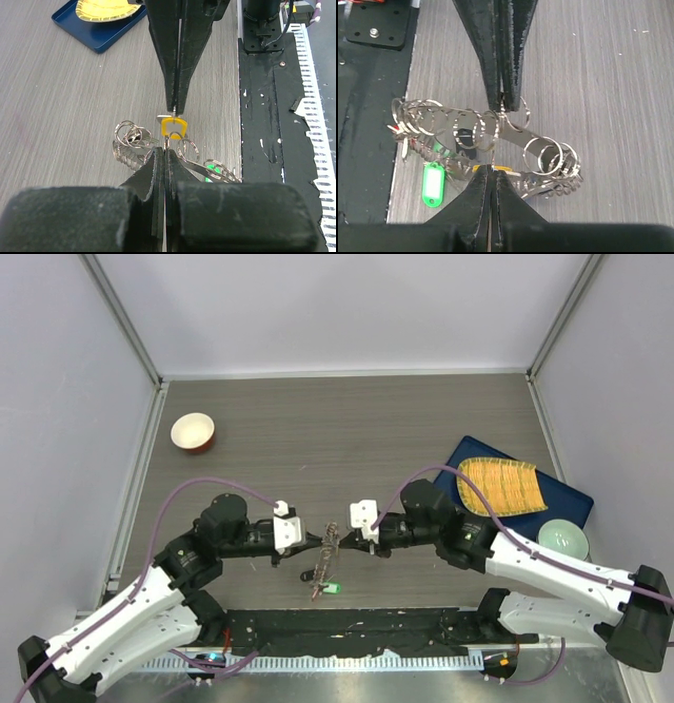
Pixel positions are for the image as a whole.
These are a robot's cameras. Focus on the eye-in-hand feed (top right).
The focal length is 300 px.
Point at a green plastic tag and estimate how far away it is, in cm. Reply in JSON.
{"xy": [431, 184], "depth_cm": 30.6}
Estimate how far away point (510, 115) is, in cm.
36.7
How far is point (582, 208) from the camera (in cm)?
34.5
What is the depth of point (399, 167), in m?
0.325
